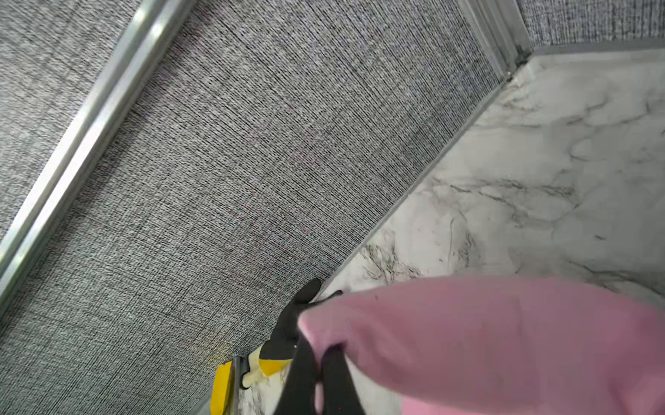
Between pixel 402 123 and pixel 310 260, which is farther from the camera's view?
pixel 310 260

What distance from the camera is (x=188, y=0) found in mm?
270

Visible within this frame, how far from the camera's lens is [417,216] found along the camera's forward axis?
368mm

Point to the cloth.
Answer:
(497, 351)

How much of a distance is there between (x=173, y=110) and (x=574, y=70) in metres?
0.502

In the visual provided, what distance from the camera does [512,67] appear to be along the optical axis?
1.334 ft

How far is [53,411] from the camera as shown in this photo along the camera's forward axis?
46.5cm

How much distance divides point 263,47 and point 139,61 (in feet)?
0.482

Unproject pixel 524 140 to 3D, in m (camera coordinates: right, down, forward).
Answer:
(0.228, -0.076, 0.307)

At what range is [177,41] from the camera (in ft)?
0.966

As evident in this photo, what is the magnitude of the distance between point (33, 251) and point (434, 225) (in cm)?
53.9

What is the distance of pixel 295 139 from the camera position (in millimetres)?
389

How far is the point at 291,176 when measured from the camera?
0.412 meters

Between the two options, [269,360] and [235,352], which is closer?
[269,360]

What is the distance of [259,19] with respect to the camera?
1.020 ft

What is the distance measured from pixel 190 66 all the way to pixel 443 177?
371 millimetres

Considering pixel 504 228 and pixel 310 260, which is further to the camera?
pixel 310 260

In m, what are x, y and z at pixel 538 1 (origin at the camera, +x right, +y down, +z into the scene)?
(0.276, -0.259, 0.339)
